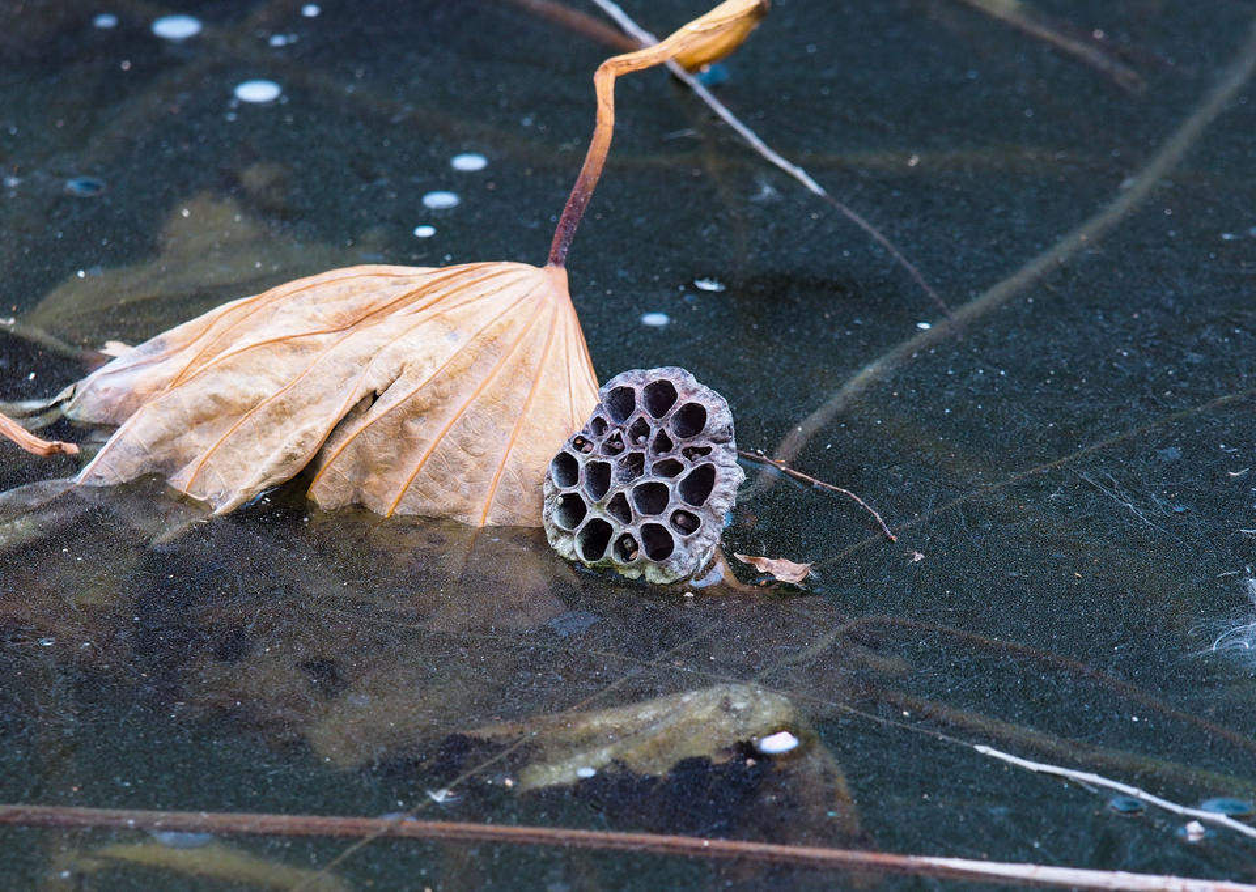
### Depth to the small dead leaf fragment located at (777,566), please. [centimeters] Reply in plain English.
The camera is separated from the small dead leaf fragment located at (777,566) by 87.5 cm.

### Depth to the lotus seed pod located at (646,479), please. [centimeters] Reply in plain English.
The camera is separated from the lotus seed pod located at (646,479) by 86.0 cm.

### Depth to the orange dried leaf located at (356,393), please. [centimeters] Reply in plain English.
The camera is separated from the orange dried leaf located at (356,393) by 88.5 cm.

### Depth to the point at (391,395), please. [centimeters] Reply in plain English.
The camera is separated from the point at (391,395) by 88.5 cm.

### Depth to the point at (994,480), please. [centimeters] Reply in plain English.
The camera is separated from the point at (994,480) by 93.0 cm.

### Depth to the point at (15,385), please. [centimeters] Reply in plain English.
The camera is separated from the point at (15,385) by 97.3 cm.

